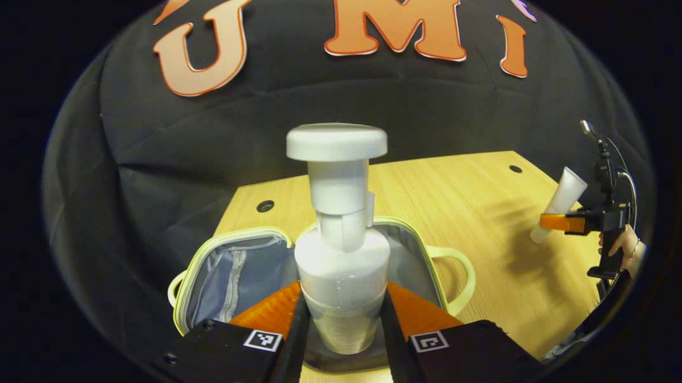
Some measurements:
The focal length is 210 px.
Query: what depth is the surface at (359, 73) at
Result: Depth: 415 mm.
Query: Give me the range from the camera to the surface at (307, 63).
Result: Looks like 384 mm.
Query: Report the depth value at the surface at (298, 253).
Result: 97 mm, roughly.
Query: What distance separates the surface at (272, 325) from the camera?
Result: The surface at (272, 325) sits about 78 mm away.
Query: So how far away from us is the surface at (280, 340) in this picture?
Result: Close to 61 mm.
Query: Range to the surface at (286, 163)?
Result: It's 623 mm away.
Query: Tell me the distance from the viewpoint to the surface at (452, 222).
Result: About 442 mm.
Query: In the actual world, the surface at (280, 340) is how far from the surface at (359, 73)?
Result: Roughly 535 mm in a straight line.
